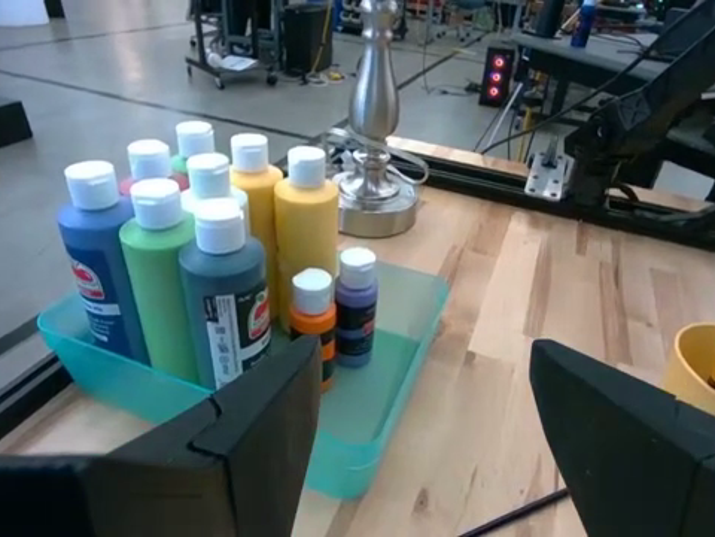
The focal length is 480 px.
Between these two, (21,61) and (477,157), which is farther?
(21,61)

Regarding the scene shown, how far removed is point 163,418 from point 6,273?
1935 millimetres

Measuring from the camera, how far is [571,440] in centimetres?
8.6

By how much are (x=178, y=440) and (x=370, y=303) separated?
311mm

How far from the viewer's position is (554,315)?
47.7cm

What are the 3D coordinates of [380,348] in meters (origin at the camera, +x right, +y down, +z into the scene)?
(0.021, 0.071, 0.426)

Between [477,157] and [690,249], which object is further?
[477,157]

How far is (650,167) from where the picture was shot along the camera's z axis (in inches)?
35.10

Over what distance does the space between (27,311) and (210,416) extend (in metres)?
1.989

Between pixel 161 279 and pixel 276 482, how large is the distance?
25.1cm

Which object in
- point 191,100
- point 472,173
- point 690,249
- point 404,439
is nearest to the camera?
point 404,439

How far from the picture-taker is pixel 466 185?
0.699 m

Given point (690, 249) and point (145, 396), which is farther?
point (690, 249)

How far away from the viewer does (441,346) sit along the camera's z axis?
0.432 m

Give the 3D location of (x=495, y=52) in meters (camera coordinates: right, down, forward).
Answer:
(1.046, -1.630, 3.605)

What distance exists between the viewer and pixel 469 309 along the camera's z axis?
0.480 metres

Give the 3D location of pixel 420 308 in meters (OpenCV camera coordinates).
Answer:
(0.057, 0.035, 0.429)

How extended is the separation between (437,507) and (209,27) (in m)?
5.118

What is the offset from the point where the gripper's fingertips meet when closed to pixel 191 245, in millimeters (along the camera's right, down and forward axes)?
(-113, -34, 178)

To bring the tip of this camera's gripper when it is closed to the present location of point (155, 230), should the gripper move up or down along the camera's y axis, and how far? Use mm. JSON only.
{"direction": "up", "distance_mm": 43}

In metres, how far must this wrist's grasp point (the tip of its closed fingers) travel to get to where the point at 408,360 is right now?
0.316

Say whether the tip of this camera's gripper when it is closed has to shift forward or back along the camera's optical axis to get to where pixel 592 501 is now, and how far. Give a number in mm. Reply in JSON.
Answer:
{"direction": "back", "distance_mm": 29}

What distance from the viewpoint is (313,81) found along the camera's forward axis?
4269 millimetres

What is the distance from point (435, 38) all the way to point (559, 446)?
625.5 cm

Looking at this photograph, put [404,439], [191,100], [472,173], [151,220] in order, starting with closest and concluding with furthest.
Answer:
[151,220] < [404,439] < [472,173] < [191,100]

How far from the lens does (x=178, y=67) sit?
4.298 m

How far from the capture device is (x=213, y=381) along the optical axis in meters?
0.319
